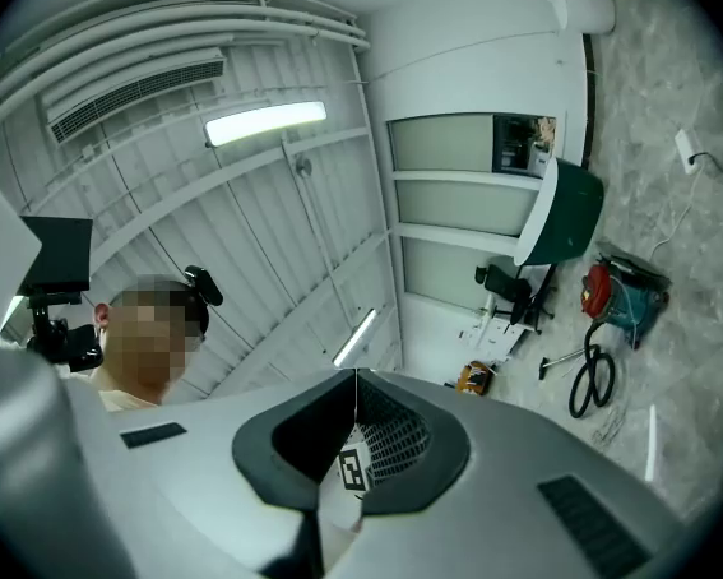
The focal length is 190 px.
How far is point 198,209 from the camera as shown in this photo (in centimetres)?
116.4

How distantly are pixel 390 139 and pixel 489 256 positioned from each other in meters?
2.374

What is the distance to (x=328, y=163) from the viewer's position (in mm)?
2081

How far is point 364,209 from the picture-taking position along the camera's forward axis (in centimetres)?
293.0

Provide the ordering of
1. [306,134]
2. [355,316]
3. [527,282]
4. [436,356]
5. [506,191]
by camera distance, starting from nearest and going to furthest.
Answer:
[306,134], [506,191], [527,282], [355,316], [436,356]

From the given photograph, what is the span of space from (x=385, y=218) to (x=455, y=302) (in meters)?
2.264

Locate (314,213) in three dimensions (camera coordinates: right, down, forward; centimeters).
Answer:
(-56.2, -90.6, 216.2)

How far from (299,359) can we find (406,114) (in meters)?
3.654

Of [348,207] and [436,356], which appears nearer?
[348,207]

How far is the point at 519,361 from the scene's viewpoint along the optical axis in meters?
2.600

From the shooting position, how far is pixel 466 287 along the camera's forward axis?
3450 millimetres

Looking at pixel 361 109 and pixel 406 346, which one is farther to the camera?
pixel 406 346

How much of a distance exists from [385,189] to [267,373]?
127.51 inches

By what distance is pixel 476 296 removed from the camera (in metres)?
3.428

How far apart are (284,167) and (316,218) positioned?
2.332 feet

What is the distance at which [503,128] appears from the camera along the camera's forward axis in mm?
1537

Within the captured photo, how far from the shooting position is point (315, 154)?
189.3 cm

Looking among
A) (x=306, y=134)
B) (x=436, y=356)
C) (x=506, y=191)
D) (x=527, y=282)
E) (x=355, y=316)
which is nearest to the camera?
(x=306, y=134)

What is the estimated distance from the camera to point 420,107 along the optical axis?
1.756 m

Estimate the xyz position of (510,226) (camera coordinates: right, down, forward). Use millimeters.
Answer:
(2137, -871, 2292)

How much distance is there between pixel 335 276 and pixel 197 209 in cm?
184.5

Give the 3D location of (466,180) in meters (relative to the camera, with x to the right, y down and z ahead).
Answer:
(1.384, -1.409, 2.143)

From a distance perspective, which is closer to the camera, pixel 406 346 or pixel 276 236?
pixel 276 236
